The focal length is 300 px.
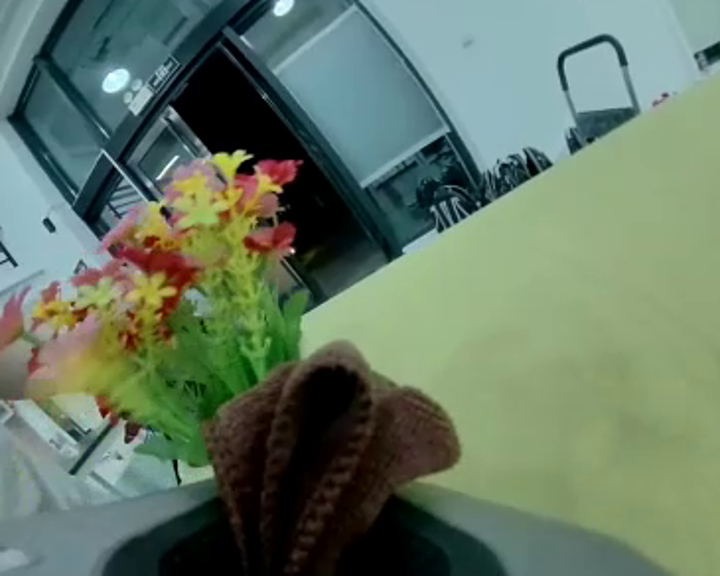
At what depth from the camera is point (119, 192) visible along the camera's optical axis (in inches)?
110.75

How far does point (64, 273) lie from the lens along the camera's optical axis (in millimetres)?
2448

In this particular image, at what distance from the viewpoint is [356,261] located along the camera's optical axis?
2.971m

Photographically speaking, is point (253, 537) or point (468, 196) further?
point (468, 196)

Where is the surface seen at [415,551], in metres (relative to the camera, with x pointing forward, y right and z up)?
(0.076, 0.021, -0.084)

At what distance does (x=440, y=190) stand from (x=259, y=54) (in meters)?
1.919

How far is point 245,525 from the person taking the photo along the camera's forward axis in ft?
0.226

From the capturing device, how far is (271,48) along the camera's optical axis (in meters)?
2.161

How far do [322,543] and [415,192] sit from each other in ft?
9.506

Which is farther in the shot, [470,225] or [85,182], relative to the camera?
[85,182]

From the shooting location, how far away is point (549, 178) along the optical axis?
358mm

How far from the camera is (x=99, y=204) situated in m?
2.837

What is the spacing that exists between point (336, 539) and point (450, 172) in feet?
9.712

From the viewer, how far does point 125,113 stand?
2.276 meters

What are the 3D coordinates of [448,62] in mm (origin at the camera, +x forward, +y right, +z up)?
(1893, 666, 1602)

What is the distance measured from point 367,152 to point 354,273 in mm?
1147

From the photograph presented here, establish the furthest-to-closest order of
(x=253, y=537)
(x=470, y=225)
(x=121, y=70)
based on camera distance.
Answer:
(x=121, y=70), (x=470, y=225), (x=253, y=537)

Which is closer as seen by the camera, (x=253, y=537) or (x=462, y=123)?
(x=253, y=537)

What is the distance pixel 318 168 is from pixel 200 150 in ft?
3.832

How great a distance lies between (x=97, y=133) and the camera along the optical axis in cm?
234.9

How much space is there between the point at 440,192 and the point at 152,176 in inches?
111.99

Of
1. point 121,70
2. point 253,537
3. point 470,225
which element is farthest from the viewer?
point 121,70

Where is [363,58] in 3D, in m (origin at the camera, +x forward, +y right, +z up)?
(2.198, 0.087, 1.894)
